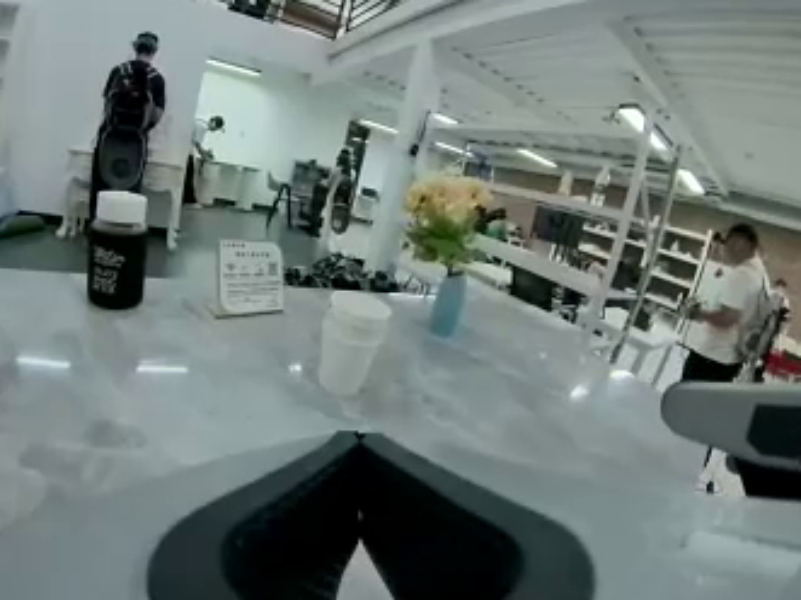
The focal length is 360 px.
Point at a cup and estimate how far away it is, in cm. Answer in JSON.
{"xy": [352, 344], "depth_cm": 39.9}
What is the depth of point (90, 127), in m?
2.62
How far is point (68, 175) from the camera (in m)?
2.52
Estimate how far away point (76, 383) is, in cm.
30.1
